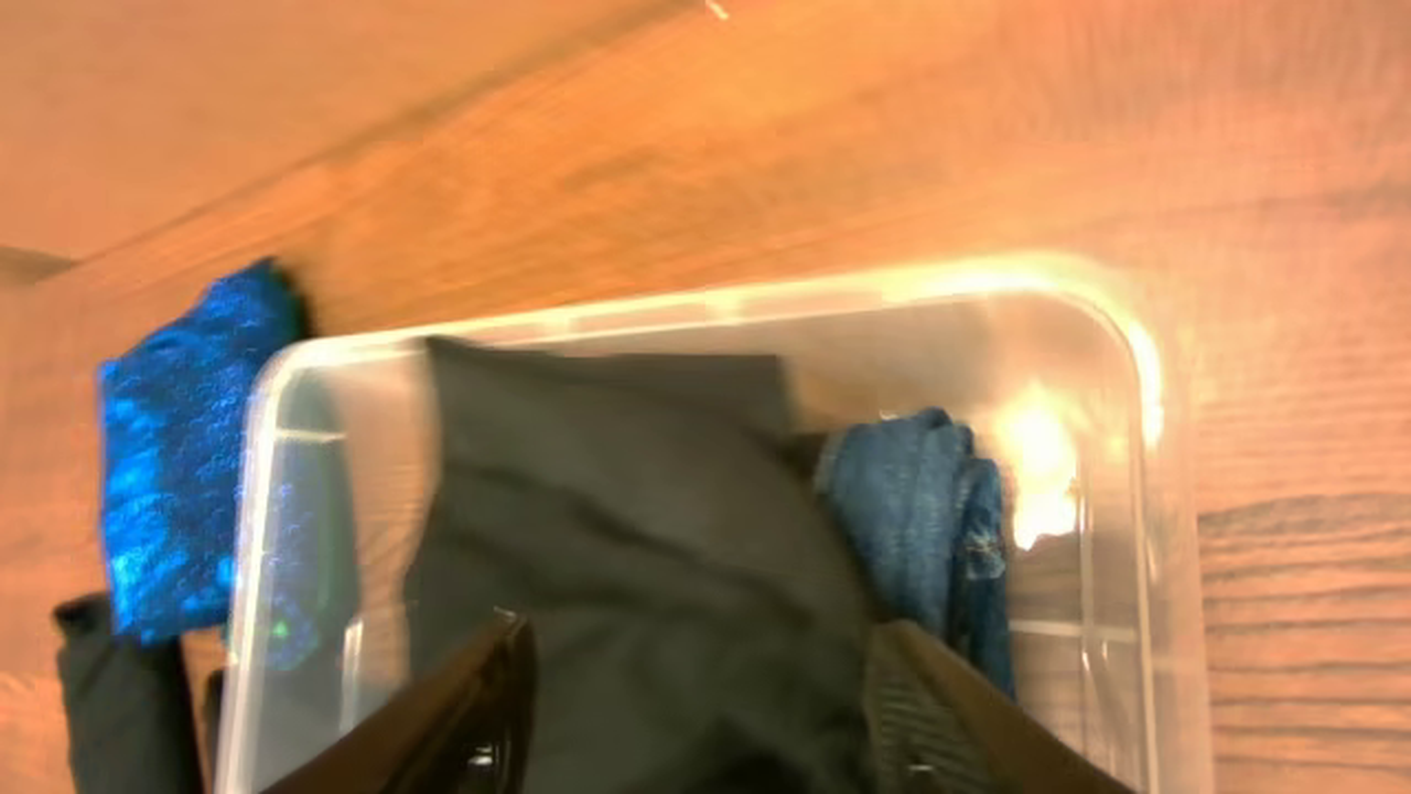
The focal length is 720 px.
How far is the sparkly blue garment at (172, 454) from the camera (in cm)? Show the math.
Actual size ≈ 22.7 cm
Opposite edges: (126, 634), (217, 282)
Size in pixels = sqrt((217 - 126)^2 + (634 - 282)^2) = 364 px
Distance from the camera = focal length * actual size / size in pixels = 720 * 22.7 / 364 = 44.9 cm
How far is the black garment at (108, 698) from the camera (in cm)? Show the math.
Actual size ≈ 8.5 cm
Opposite edges: (65, 704), (185, 689)
Size in pixels = sqrt((185 - 65)^2 + (704 - 689)^2) = 121 px
Distance from the camera = focal length * actual size / size in pixels = 720 * 8.5 / 121 = 50.6 cm
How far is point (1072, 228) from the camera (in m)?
0.259
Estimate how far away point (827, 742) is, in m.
0.188
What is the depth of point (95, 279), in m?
0.653
